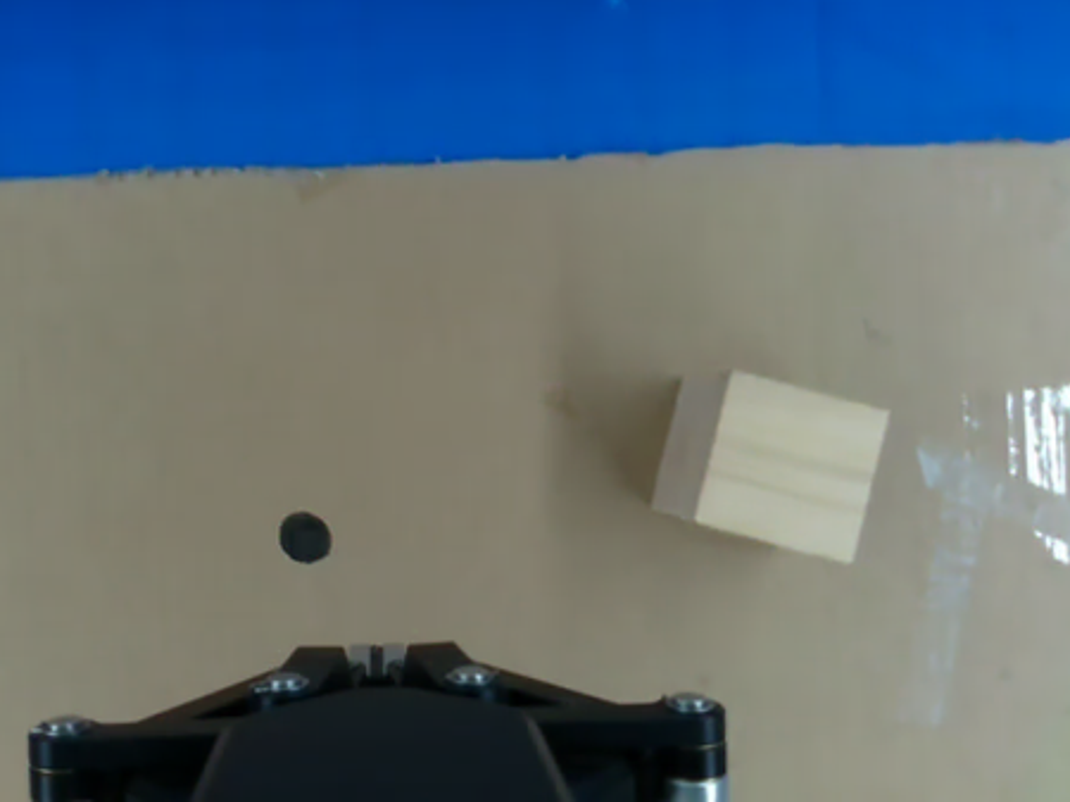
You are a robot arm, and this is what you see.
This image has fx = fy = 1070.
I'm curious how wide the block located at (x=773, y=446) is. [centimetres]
7.7

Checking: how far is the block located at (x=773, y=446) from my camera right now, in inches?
15.7

